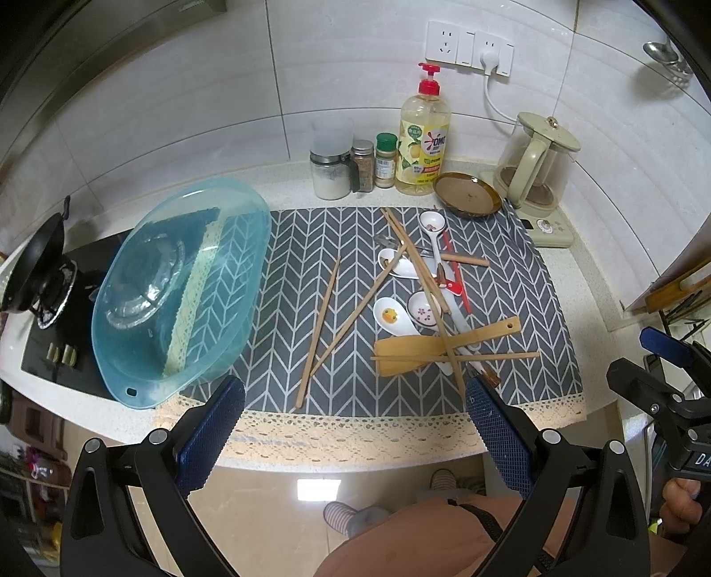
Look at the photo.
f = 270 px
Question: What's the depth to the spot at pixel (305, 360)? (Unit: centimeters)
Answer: 34.3

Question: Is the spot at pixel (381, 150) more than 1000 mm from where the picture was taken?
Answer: no

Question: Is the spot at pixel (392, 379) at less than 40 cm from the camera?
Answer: yes

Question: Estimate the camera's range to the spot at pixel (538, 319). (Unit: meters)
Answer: 0.369

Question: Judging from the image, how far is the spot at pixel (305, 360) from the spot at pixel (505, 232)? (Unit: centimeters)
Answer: 43.0

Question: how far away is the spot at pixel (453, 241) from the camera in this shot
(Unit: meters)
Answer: 0.451

